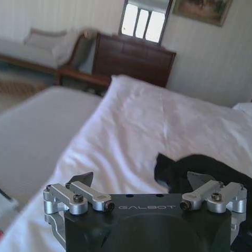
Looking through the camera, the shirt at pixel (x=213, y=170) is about 2.0 feet away.
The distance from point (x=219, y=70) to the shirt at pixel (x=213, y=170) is 10.8 feet.
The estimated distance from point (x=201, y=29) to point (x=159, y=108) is 8.9 feet.
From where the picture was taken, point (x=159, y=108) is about 3.7 feet away.
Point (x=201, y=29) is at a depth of 10.6 feet.
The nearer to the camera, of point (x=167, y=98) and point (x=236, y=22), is point (x=167, y=98).
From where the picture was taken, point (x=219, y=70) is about 11.3 feet away.
